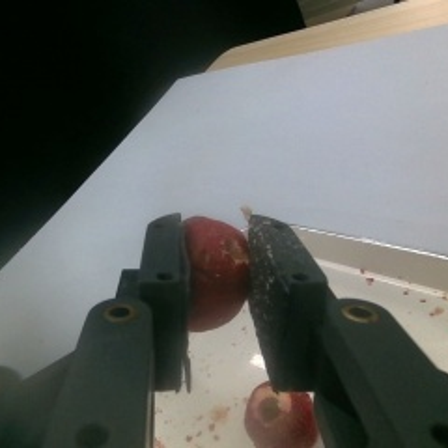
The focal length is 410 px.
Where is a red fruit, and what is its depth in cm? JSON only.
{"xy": [215, 243], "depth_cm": 9.6}
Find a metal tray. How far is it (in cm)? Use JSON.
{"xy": [439, 297], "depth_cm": 17.7}
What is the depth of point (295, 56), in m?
0.425
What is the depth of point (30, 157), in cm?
110.5
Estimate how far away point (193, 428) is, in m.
0.204
